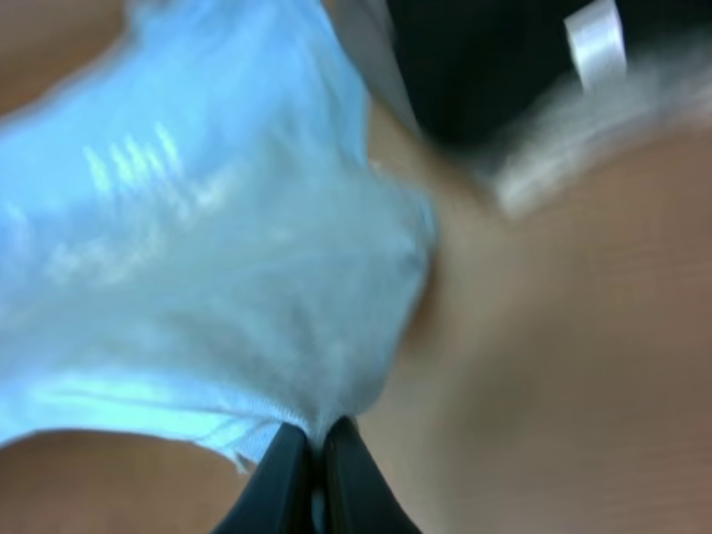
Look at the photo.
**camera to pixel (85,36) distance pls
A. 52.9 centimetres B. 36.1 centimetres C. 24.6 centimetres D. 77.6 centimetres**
A. 52.9 centimetres

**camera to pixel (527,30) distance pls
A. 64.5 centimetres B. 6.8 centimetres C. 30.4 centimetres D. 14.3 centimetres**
C. 30.4 centimetres

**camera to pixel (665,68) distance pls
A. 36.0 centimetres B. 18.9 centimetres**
A. 36.0 centimetres

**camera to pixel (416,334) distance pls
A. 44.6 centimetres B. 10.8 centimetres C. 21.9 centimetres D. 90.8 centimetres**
A. 44.6 centimetres

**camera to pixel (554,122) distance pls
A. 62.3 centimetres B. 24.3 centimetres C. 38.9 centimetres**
C. 38.9 centimetres

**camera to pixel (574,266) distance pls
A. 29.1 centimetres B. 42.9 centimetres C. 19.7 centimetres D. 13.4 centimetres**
B. 42.9 centimetres

